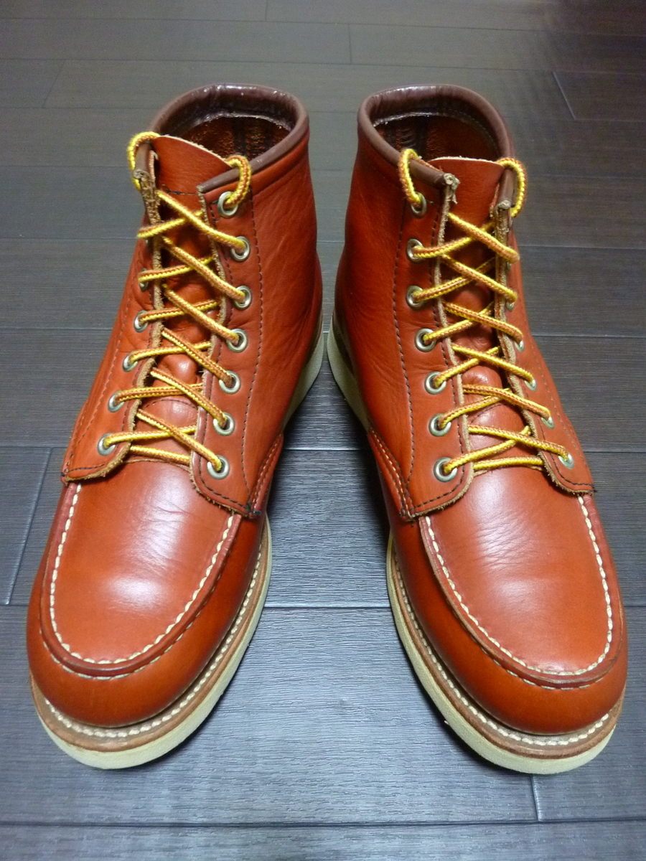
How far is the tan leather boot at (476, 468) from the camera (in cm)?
30.3
